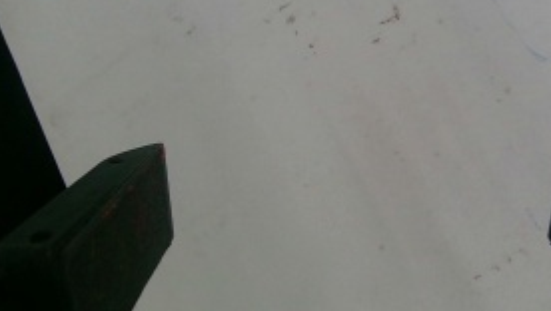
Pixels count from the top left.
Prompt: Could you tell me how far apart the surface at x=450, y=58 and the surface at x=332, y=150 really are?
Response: ~0.09 m

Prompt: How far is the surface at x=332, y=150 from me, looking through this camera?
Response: ~0.27 m

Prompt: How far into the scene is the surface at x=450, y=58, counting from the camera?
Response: ~0.26 m

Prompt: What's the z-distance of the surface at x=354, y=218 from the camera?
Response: ~0.26 m

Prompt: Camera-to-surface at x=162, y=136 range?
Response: ~0.29 m

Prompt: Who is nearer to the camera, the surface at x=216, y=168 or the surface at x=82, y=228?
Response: the surface at x=82, y=228

